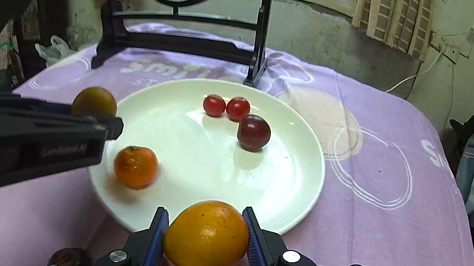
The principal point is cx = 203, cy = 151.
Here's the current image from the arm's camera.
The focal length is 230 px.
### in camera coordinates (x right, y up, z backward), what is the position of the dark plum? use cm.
(5.3, 2.4, -25.0)

